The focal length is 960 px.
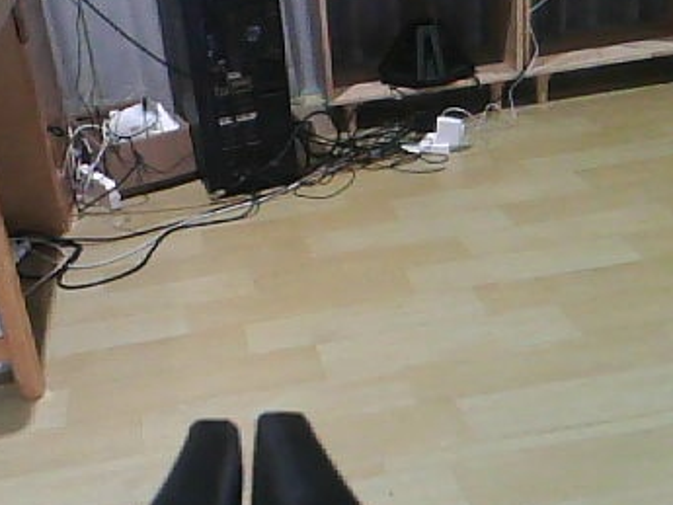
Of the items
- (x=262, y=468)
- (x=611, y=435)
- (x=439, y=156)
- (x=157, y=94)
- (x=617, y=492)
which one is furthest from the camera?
(x=157, y=94)

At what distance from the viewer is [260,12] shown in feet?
7.935

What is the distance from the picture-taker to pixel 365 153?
2789 millimetres

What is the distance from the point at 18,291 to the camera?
1716mm

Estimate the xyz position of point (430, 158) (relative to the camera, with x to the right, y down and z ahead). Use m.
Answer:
(0.261, -0.262, 2.739)

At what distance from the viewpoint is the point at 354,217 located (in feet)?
7.967

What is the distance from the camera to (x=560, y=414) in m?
1.655

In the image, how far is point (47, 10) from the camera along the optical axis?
300.6 cm

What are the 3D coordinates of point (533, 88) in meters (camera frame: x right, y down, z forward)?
(0.612, -0.513, 3.095)

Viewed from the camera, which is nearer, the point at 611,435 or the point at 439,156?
the point at 611,435

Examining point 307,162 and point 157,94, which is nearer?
point 307,162

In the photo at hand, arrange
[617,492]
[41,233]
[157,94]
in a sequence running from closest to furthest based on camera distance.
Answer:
[617,492], [41,233], [157,94]

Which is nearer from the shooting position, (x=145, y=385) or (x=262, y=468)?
(x=262, y=468)

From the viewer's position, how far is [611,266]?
2.096 metres

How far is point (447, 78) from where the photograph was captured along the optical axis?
2.905 metres

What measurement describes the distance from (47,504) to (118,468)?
128 millimetres

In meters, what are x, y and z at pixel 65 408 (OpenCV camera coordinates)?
(-0.506, 0.293, 1.776)

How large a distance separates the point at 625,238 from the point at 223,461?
2.200m

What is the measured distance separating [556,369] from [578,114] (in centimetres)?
136.1

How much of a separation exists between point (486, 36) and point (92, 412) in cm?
196.4

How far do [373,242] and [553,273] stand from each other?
0.425 m

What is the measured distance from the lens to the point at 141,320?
204.9 centimetres

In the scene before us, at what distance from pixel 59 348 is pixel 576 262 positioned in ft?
3.641
